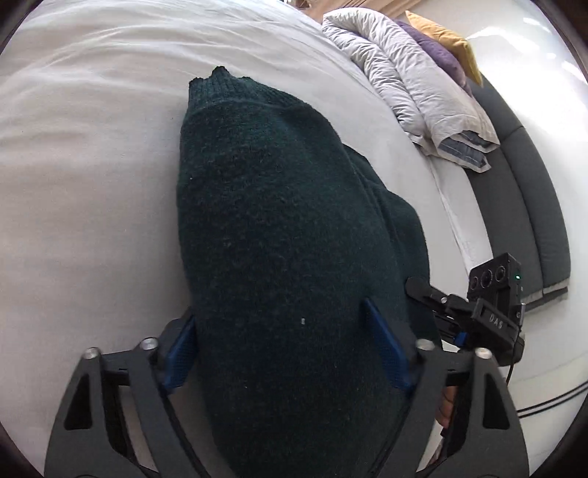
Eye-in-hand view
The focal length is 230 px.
Prompt: How far away does the surface at column 143, row 315 sit from the point where this was shot? Tell me briefly.
Response: I'd say 57 mm.

Prompt: Checking: how far is the surface at column 136, row 277 from my camera right now? Tell me briefly.
Response: 59 mm.

Prompt: how far between the surface at column 143, row 315 and the surface at column 113, row 292
Tell me briefly.
Response: My estimate is 13 mm.

Prompt: I'd like the distance from the camera to the surface at column 137, row 252. Tell me briefly.
Response: It's 63 mm away.

Prompt: Depth estimate for the surface at column 113, row 292, please. Tell me briefly.
Response: Its depth is about 54 mm.

Prompt: How far are the surface at column 109, row 254 and the surface at column 132, row 257 from each other? Tell me briefly.
Response: Close to 8 mm.

Prompt: Please give distance of the surface at column 117, row 225 from the surface at column 136, row 277. Tell me briefly.
Response: Roughly 19 mm.

